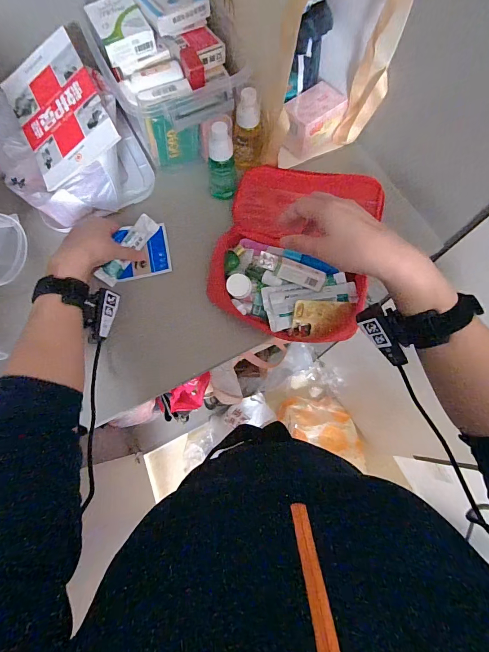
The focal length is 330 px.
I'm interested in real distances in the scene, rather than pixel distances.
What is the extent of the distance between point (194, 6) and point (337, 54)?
242mm

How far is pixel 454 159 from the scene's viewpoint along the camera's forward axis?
1.591ft

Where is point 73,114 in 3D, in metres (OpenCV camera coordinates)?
(-0.255, -0.312, 0.461)

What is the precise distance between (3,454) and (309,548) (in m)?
0.25

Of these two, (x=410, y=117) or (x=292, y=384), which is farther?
(x=292, y=384)

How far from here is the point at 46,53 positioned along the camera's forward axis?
0.47m

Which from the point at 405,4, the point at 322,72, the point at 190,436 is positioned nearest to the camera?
the point at 405,4

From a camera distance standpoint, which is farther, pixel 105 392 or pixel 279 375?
pixel 279 375

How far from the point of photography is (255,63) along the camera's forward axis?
470 millimetres

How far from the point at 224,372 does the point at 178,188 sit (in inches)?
27.91

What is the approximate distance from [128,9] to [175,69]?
12.4 cm

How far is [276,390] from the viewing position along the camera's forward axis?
5.085 ft

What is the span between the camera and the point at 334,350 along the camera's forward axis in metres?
1.30

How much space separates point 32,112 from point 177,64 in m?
0.24

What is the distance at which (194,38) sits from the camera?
0.49 meters

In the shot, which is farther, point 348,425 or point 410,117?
point 348,425

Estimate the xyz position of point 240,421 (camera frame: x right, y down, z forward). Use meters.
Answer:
(-0.025, 0.426, 1.461)

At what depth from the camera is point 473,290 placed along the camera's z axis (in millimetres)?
554

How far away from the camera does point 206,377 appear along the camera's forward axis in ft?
4.10

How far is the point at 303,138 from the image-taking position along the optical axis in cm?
54.5

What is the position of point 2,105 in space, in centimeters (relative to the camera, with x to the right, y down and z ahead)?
(-39.6, -35.9, 50.0)

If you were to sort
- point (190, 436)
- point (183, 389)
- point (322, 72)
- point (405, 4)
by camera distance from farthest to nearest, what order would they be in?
point (190, 436)
point (183, 389)
point (322, 72)
point (405, 4)

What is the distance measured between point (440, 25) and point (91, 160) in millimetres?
491
